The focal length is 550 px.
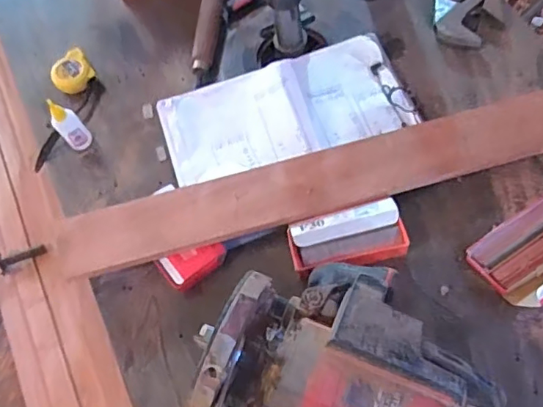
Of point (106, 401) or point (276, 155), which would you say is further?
point (276, 155)

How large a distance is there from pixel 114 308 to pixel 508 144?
1.701 ft

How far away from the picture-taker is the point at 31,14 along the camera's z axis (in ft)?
3.063

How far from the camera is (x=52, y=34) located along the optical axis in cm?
90.9

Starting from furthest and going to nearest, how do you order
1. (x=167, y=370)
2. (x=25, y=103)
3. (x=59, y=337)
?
(x=25, y=103) > (x=59, y=337) > (x=167, y=370)

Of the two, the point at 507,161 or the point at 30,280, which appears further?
the point at 30,280

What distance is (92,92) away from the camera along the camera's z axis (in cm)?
83.6

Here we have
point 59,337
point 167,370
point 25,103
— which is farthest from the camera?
point 25,103

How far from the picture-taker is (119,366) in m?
0.641

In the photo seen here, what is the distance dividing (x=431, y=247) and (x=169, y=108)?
395mm

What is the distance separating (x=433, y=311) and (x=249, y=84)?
0.387m

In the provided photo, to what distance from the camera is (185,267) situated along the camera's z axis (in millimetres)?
651

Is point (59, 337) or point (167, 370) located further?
point (59, 337)

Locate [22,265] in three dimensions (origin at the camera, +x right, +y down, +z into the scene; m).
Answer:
(-0.340, 0.087, 0.753)

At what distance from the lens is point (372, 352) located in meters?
0.483

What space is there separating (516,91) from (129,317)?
1.859 ft

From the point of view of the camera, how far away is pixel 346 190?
66.4 cm

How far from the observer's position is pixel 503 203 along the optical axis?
652mm

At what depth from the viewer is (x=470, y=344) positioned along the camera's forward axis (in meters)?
0.592

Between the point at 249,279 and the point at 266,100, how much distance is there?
1.020ft

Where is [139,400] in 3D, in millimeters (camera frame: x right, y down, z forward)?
(-149, 224, 609)

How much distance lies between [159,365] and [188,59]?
44.5 cm

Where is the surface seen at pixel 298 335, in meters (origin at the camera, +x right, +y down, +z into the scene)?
(0.026, 0.126, 0.509)
